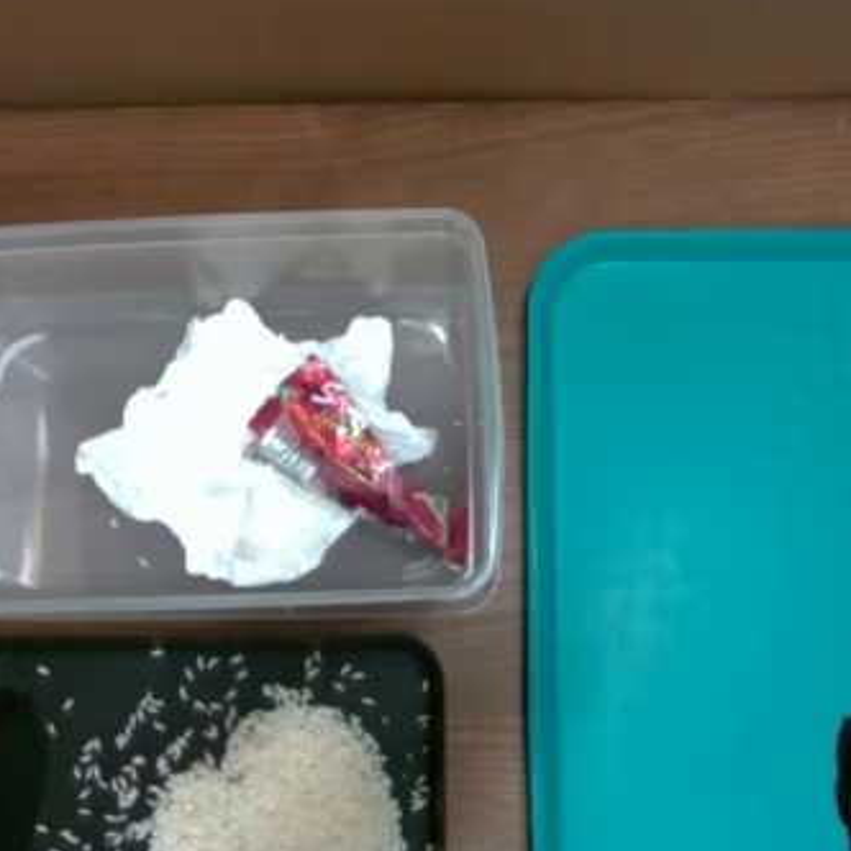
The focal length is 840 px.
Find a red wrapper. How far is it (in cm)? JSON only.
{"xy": [316, 439], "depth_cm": 42.9}
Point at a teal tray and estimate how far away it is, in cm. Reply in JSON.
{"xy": [816, 547], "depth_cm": 45.8}
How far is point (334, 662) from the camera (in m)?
0.454
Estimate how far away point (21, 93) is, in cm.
53.6
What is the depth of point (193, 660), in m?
0.456
